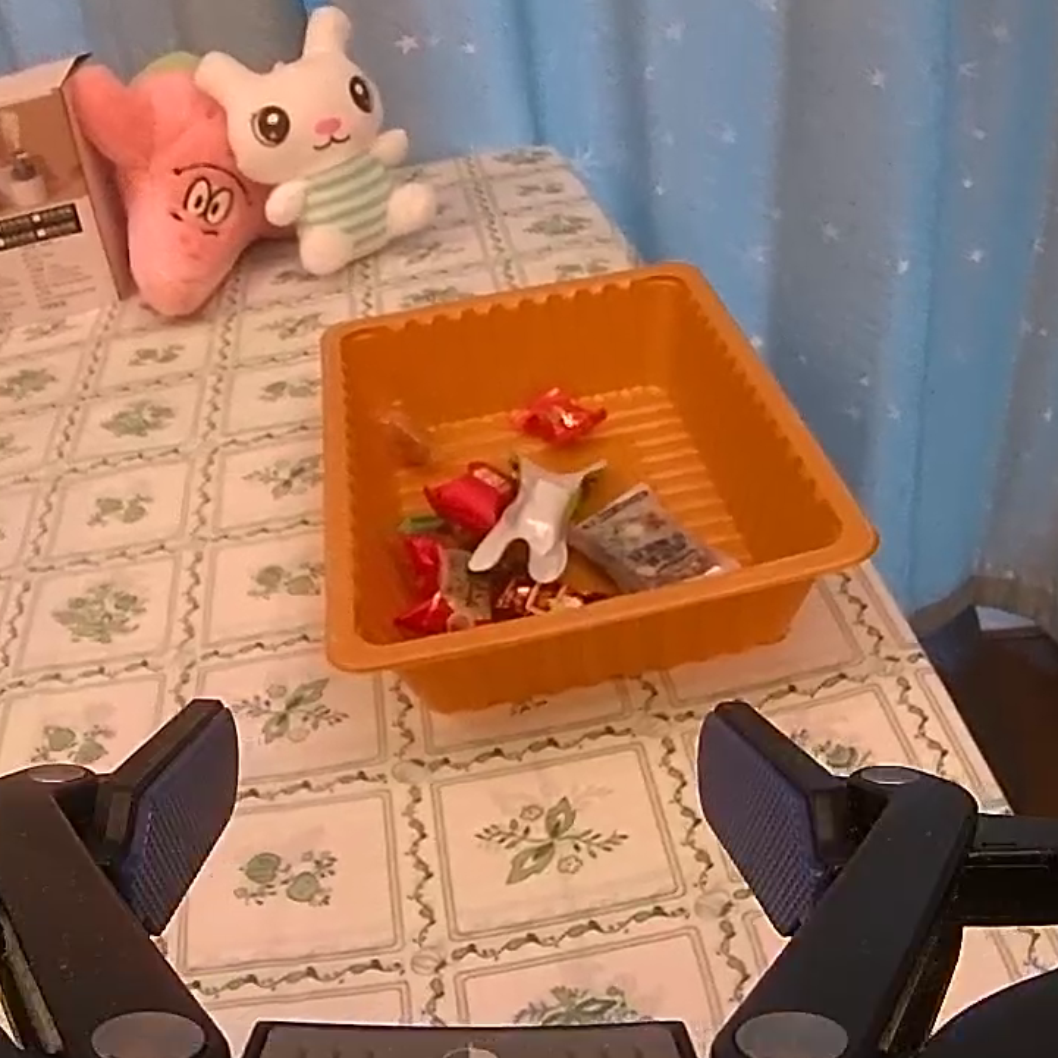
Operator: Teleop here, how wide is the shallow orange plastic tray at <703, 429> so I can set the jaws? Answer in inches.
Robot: about 8.3 in
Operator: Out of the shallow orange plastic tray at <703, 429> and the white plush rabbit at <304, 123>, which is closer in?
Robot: the shallow orange plastic tray
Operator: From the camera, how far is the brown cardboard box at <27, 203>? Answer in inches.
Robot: about 30.3 in
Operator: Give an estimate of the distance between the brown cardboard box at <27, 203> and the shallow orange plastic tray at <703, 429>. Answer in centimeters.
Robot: about 53.1 cm
